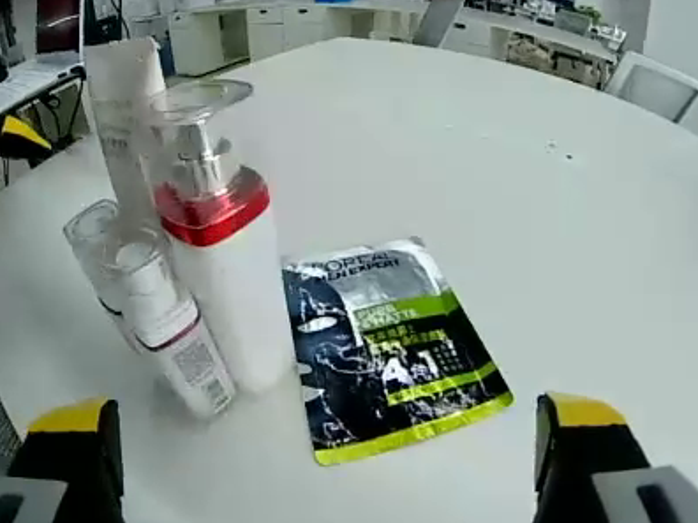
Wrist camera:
Input: In this picture, how far from the camera is the surface at (584, 29)?
1: 3.789 meters
2: 1.874 meters
3: 2.665 meters
Output: 3: 2.665 meters
Input: How much distance separates the camera from the white table seen at (614, 219)?
1: 0.333 meters
2: 0.589 meters
Output: 1: 0.333 meters
Input: What distance is the surface at (187, 309) from the camera at?
1: 0.094 meters
2: 0.201 meters
3: 0.137 meters
Output: 3: 0.137 meters
